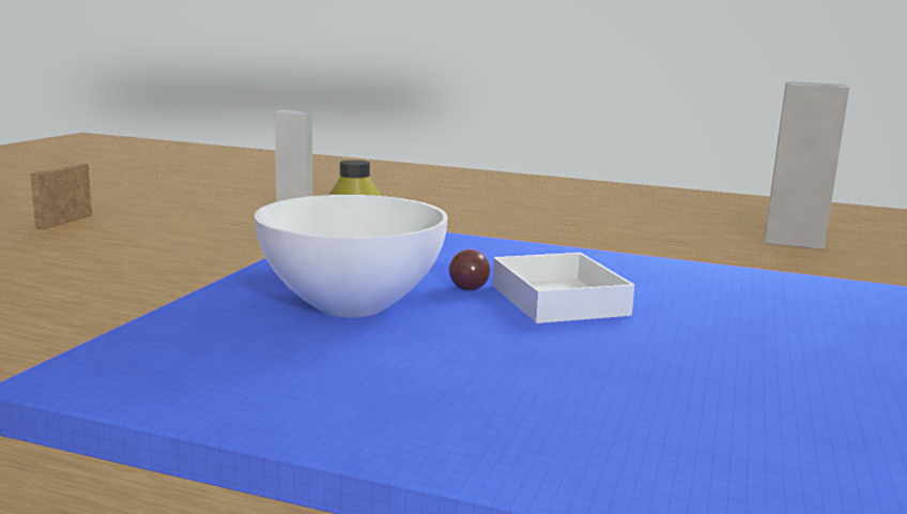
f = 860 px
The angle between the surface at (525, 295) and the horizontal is 90 deg.
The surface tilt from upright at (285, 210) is 5 deg.
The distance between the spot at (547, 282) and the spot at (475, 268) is 0.090 metres.
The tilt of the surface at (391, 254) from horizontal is 79 deg.
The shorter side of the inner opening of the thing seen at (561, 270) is 0.089 metres.
